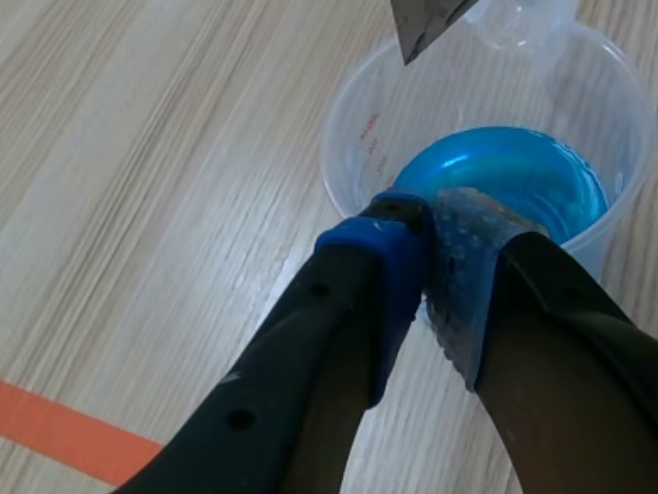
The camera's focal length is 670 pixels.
[request] What is the distance between the camera and the surface at (88,259)?
[reply] Relative to the camera, the surface at (88,259) sits at a depth of 0.315 metres.
[request] Is the surface at (22,98) nearer to the point the photo was taken from than the surface at (347,315)? (yes/no)
[reply] No.
[request] Need depth of the surface at (400,132) from the camera.
[reply] From the lens, the surface at (400,132) is about 0.230 metres away.
